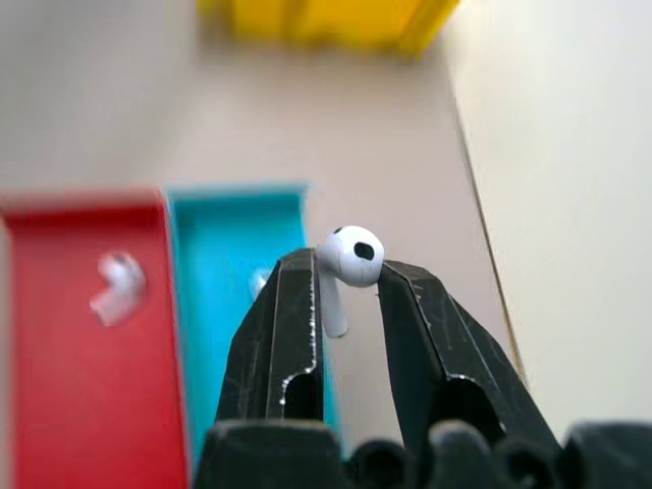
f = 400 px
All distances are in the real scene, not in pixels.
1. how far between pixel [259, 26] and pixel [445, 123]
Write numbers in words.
fourteen centimetres
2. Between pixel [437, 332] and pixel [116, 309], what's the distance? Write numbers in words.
seventeen centimetres
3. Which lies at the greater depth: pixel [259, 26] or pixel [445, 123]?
pixel [445, 123]
